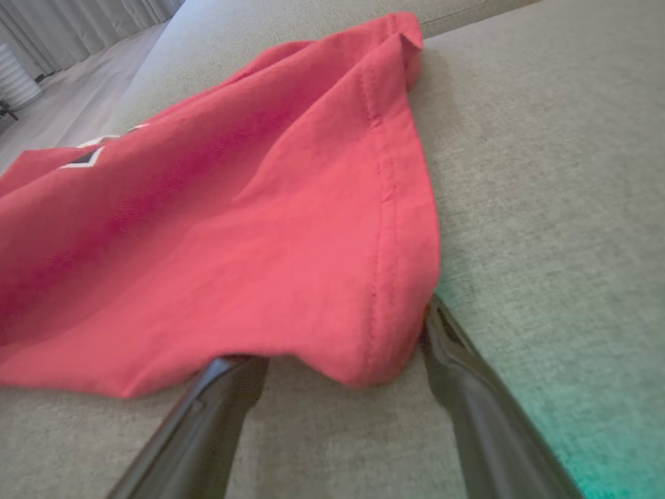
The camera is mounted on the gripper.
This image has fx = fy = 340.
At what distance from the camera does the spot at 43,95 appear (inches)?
I'd say 101.1 in.
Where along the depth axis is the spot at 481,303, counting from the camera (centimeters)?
About 9.3 cm from the camera.
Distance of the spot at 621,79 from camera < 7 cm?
no
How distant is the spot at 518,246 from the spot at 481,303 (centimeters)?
It comes to 2.3 cm.
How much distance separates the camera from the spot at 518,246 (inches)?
Depth: 4.0 in.
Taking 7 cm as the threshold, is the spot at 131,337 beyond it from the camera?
yes
